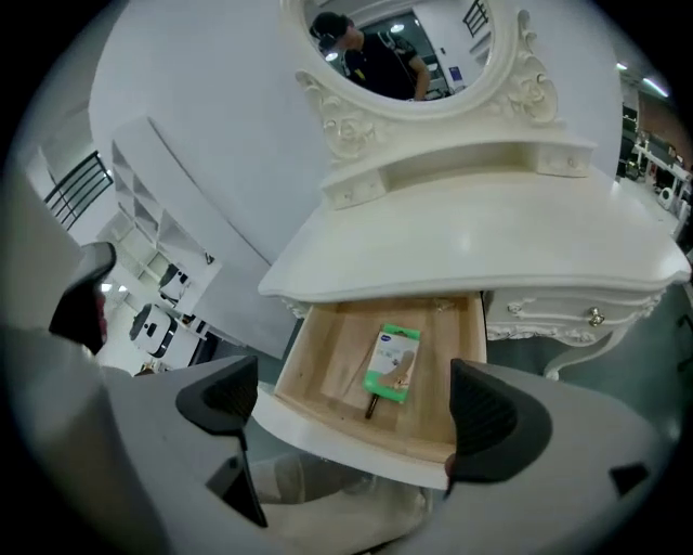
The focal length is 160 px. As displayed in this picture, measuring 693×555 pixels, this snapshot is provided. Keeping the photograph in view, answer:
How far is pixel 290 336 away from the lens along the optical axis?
156.9 centimetres

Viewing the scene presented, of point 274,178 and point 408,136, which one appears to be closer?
point 408,136

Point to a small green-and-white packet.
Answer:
(391, 364)

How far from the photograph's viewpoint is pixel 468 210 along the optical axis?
0.26 m

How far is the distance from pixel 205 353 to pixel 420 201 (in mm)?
3022

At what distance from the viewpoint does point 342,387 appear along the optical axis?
28.5 cm

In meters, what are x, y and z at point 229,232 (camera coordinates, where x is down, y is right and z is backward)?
(-0.344, -0.903, -1.074)

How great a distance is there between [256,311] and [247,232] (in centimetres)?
64.5

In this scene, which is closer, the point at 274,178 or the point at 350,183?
the point at 350,183

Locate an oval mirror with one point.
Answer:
(400, 44)

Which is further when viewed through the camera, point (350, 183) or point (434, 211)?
point (350, 183)

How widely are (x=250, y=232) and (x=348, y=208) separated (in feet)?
2.96

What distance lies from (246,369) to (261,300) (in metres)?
1.42

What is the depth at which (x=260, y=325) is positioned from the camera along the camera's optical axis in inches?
50.37

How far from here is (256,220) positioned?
91.9cm

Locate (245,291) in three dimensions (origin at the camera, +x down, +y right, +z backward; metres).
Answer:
(0.109, -0.812, -1.185)

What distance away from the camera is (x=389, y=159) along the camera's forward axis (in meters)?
0.33

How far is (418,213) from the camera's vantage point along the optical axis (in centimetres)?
31.3

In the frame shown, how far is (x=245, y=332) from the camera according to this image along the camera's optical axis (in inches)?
45.47
